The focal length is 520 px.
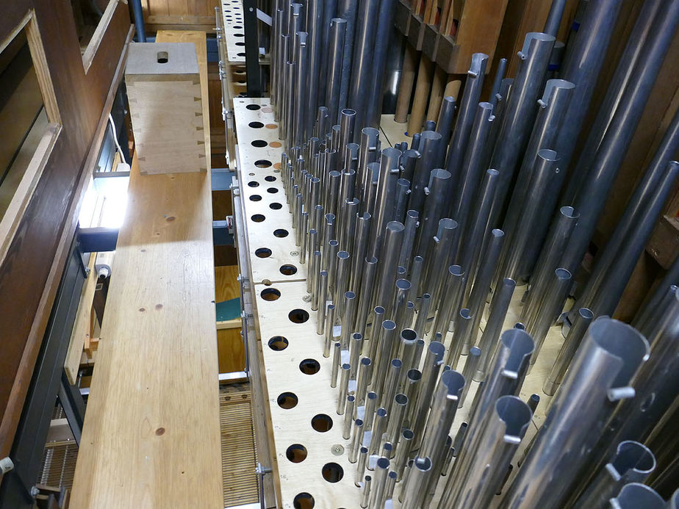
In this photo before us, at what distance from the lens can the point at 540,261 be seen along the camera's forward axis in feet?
3.65

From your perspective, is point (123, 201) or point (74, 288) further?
point (123, 201)

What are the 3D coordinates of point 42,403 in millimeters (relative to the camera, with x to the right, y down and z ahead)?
(-947, 475, 1651)

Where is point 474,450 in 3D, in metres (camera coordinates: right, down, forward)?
(0.17, 0.25, 0.66)

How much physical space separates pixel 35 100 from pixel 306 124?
158 cm

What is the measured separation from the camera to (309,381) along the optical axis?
125cm

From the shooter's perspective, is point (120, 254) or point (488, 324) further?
point (120, 254)

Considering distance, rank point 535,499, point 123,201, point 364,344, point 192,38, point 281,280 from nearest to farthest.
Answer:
point 535,499, point 364,344, point 281,280, point 123,201, point 192,38

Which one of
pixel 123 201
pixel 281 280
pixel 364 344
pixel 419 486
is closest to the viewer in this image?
pixel 419 486

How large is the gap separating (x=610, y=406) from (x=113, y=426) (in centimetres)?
145

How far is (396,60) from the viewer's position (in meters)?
1.90

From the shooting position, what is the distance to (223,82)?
112 inches

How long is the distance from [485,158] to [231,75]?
6.80 ft

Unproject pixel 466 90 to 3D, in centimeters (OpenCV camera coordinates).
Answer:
(28, -36, 113)

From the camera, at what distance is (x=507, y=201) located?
1314 mm

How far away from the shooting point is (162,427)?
5.08 ft

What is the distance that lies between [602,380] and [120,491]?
1.36 m

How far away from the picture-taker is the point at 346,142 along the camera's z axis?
134 cm

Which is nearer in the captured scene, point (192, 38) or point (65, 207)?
point (65, 207)

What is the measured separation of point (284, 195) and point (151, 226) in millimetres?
713

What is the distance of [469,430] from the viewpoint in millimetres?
691

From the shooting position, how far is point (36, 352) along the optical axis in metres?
1.62

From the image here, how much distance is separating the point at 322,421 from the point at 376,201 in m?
0.51
